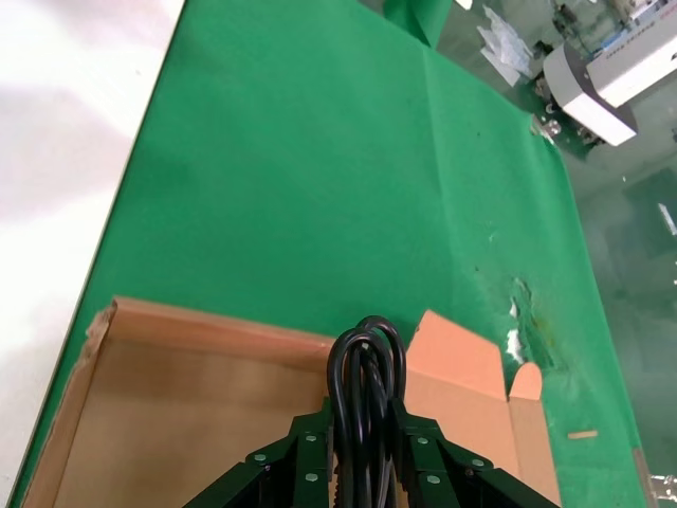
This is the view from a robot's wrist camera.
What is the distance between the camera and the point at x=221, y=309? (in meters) 0.283
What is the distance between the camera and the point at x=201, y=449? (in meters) 0.240
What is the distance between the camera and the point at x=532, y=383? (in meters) 0.407
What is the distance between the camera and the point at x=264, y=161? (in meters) 0.355
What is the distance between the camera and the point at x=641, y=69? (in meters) 2.284
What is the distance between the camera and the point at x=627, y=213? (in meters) 2.601
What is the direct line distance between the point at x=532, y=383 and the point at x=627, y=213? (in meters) 2.763
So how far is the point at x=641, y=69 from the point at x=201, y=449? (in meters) 2.934
